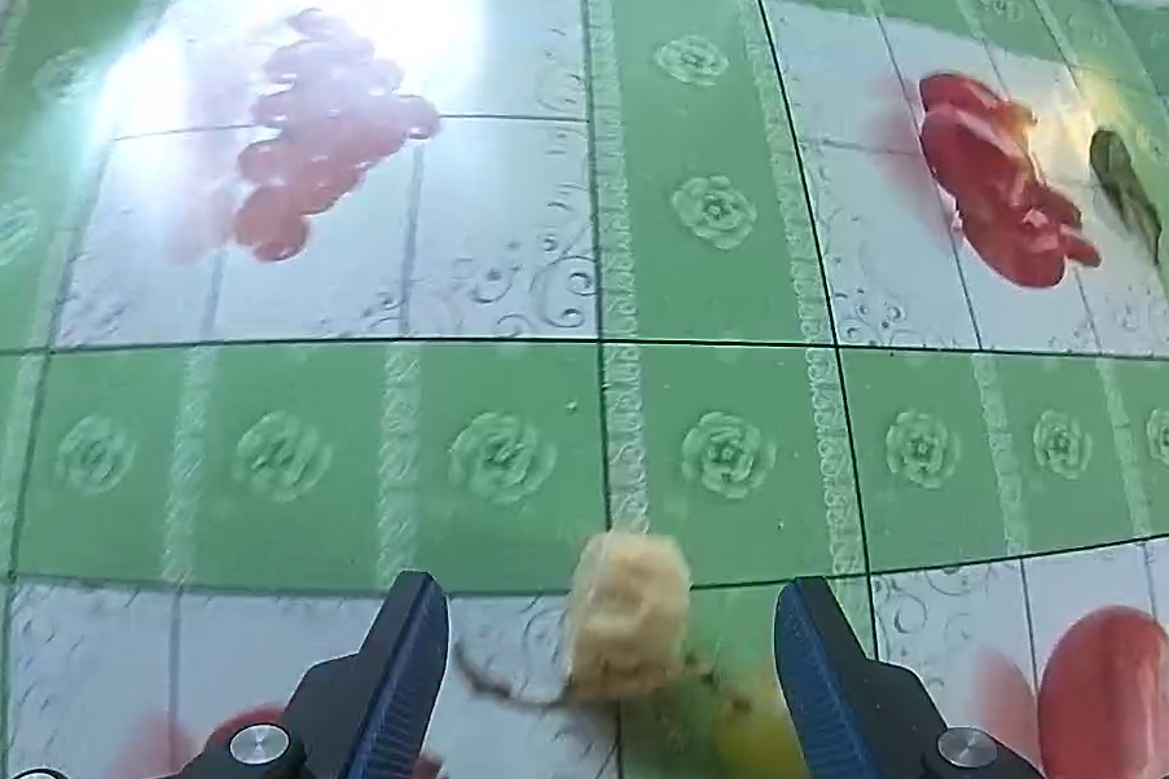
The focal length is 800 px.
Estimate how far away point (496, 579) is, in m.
0.165
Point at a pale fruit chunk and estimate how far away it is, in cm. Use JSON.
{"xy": [628, 603], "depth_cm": 13.9}
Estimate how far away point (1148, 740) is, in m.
0.171
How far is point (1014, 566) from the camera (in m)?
0.184
